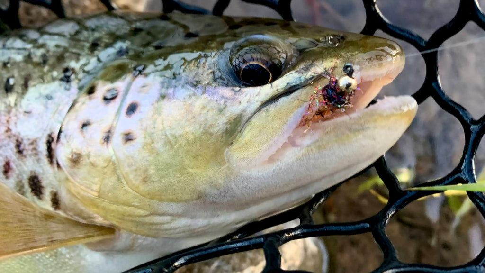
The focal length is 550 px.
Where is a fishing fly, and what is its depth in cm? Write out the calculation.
Position in the image: (331, 95)
Edges: (302, 125), (353, 66)
Size in pixels = √((353 - 302)² + (125 - 66)²) = 78 px
Actual size ≈ 1.7 cm
Distance = focal length · actual size / size in pixels = 550 · 1.7 / 78 = 12.0 cm
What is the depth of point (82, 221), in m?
0.145
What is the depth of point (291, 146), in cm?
12.5
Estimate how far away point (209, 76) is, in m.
0.127
